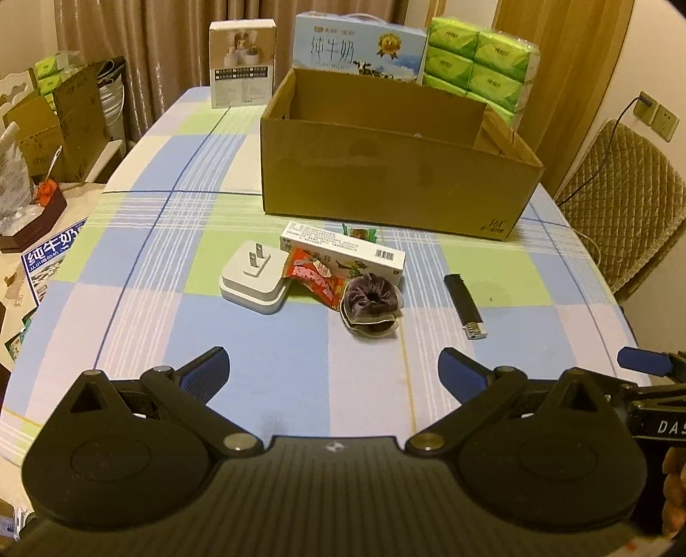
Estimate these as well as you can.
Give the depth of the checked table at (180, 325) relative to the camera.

About 0.279 metres.

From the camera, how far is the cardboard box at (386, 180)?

About 0.350 metres.

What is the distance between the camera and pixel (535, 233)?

About 0.446 metres.

